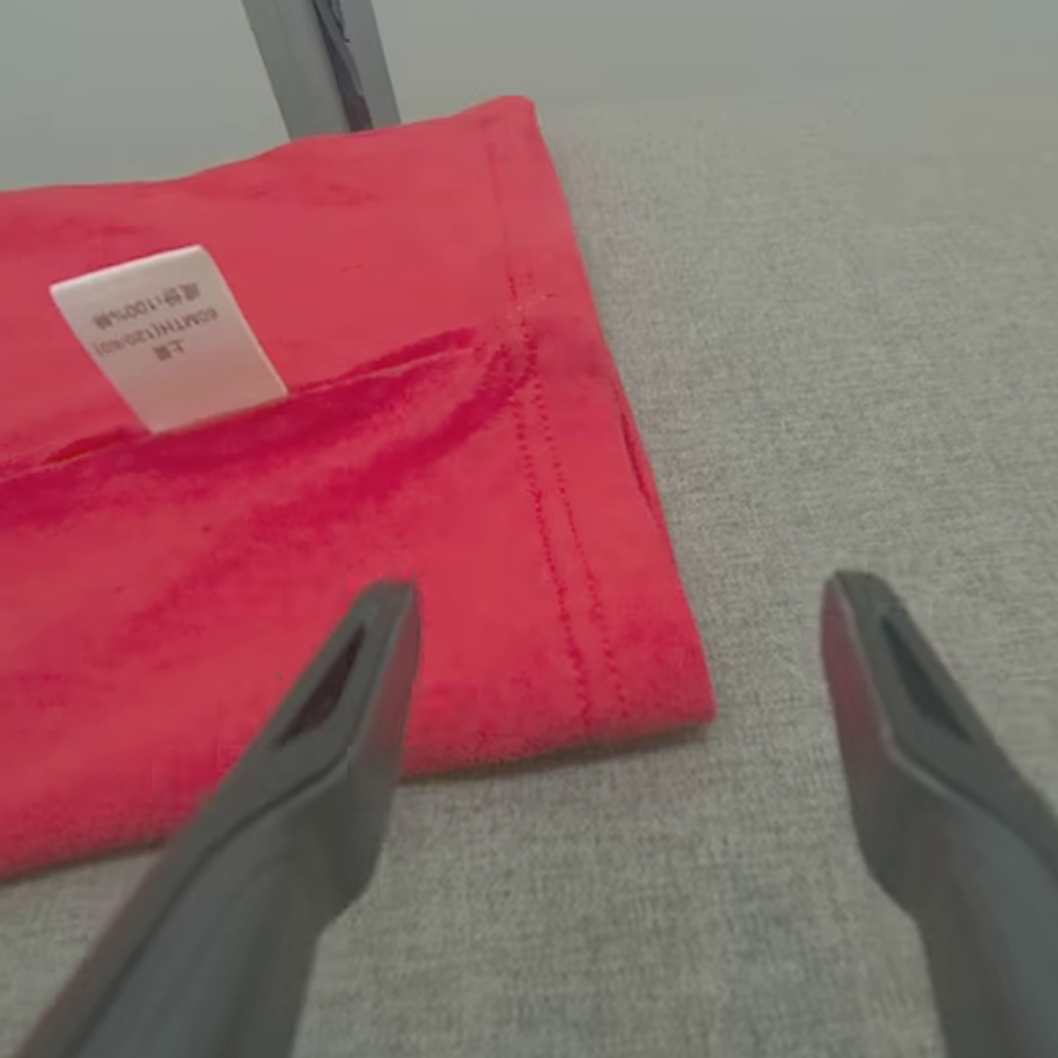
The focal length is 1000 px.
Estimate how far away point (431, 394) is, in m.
0.18
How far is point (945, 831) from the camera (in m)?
0.08
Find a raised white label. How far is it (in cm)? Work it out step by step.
Position in the image: (165, 340)
Opposite edges: (125, 265), (212, 416)
Apparent size = √((212 - 125)² + (416 - 265)²) = 174 px
Physical size ≈ 3.0 cm
Depth = focal length · physical size / apparent size = 1000 · 3.0 / 174 = 17.2 cm
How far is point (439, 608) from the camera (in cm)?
15.1
